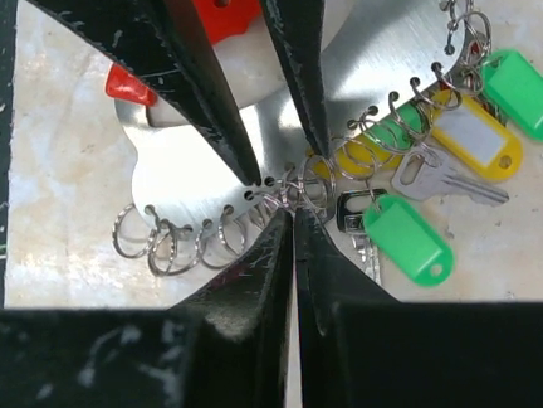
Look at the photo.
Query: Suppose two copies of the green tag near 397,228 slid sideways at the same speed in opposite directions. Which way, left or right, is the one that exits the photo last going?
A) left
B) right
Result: A
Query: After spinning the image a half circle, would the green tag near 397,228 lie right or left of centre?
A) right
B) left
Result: B
